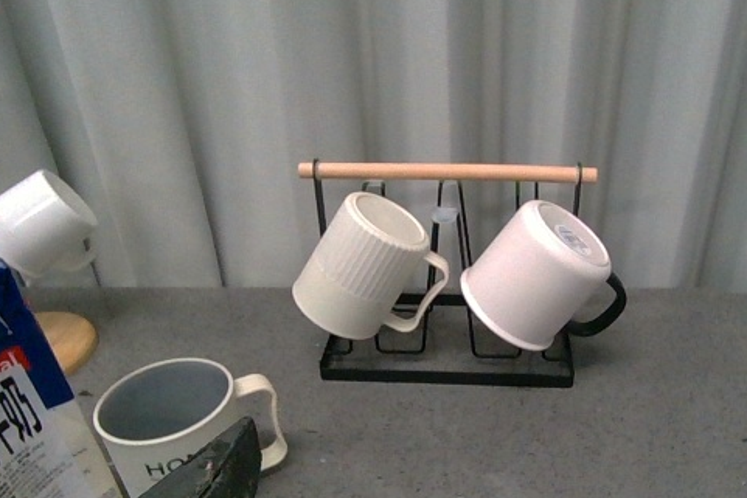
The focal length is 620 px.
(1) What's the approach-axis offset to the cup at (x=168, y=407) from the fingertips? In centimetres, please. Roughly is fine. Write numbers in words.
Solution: twenty-six centimetres
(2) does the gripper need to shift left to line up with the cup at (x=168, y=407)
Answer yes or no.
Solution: yes
